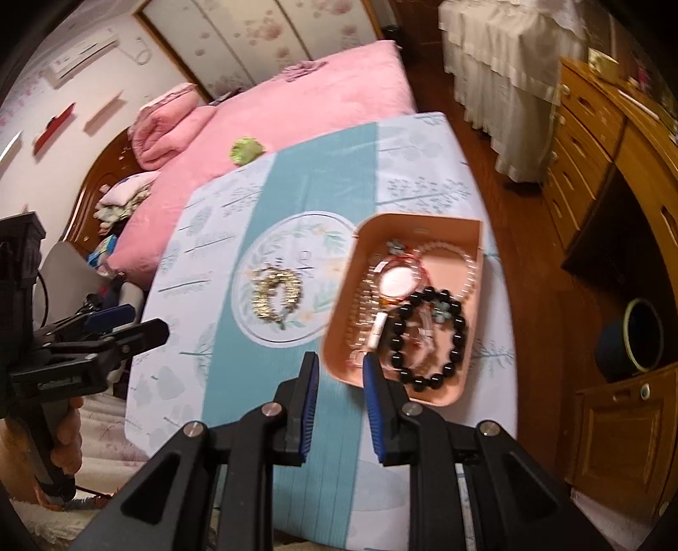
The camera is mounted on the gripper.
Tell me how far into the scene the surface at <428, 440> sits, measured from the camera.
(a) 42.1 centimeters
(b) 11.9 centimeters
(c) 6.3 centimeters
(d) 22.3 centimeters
(c) 6.3 centimeters
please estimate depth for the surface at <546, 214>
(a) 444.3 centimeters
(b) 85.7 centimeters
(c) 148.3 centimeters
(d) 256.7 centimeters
(b) 85.7 centimeters
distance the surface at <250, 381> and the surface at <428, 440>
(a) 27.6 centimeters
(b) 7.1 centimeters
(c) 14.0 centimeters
(a) 27.6 centimeters
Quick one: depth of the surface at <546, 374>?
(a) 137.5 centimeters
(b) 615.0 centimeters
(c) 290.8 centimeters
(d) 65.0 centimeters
(d) 65.0 centimeters
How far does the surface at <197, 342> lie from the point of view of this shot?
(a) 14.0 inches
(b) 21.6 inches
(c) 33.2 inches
(a) 14.0 inches
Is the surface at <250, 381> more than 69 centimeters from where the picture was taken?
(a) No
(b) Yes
(a) No
